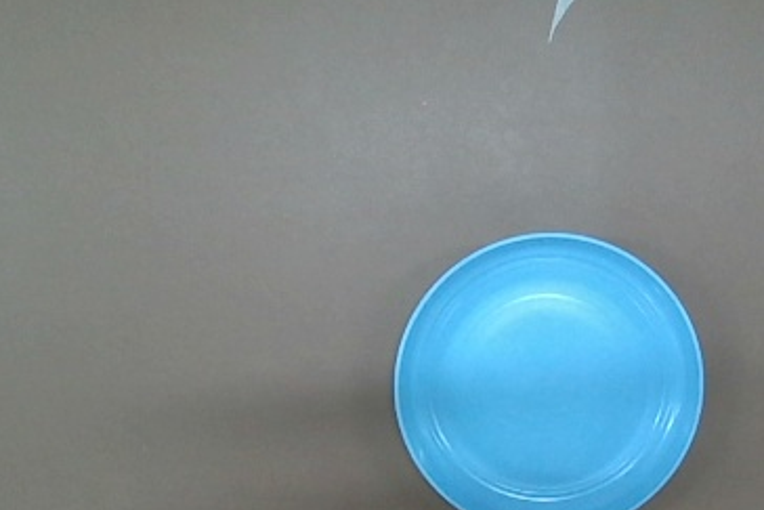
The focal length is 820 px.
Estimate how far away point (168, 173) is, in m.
0.527
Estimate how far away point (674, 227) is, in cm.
53.1
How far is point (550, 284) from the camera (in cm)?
53.0
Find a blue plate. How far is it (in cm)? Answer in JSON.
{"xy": [548, 378], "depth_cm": 54.0}
